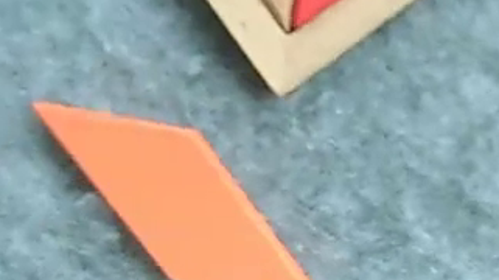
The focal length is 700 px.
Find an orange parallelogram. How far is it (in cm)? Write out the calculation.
Location: (173, 198)
Endpoints: (132, 236), (223, 163)
Apparent size = sqrt((223 - 132)^2 + (236 - 163)^2) = 117 px
True size ≈ 2.6 cm
Depth = focal length * true size / apparent size = 700 * 2.6 / 117 = 15.6 cm
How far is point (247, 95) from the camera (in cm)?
16.0
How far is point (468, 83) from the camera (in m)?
0.163
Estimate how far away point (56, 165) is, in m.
0.160
